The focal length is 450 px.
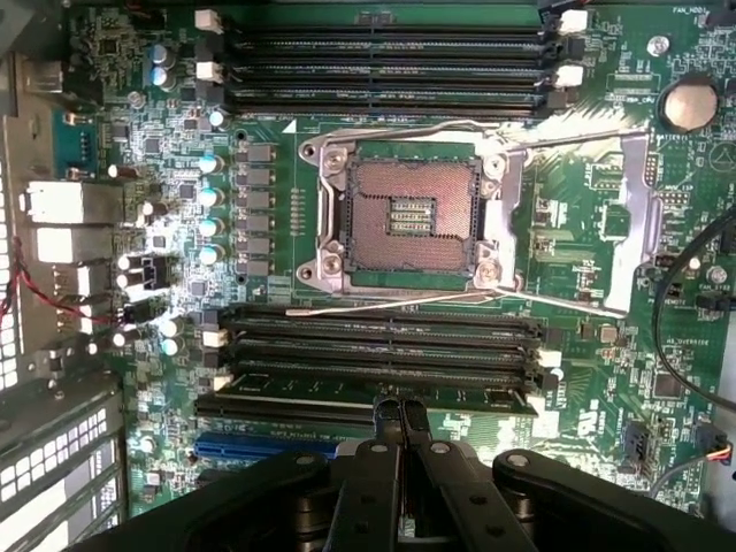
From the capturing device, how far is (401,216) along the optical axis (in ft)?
0.666

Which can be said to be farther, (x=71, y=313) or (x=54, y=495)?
(x=71, y=313)

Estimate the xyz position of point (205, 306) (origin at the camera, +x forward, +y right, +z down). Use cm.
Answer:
(21.9, -7.9, 1.2)

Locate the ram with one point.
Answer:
(373, 401)

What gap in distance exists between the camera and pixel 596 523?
0.084m

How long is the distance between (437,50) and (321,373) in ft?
0.501

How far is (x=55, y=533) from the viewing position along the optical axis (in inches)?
7.52

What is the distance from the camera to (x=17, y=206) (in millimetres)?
185

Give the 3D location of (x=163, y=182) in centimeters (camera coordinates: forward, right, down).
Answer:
(21.3, -9.6, -4.7)

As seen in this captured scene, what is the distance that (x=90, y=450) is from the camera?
8.17 inches

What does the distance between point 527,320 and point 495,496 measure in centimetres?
13.0

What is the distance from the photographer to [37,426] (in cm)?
18.0

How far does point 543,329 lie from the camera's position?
192mm

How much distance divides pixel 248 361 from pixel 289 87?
12.7cm

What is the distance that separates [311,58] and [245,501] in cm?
17.8

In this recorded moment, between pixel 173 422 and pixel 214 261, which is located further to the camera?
pixel 173 422

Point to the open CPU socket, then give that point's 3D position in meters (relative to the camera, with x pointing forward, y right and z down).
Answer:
(411, 222), at (0.203, 0.020, -0.026)

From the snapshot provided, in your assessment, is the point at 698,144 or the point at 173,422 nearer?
the point at 698,144

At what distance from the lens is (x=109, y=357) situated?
0.748ft
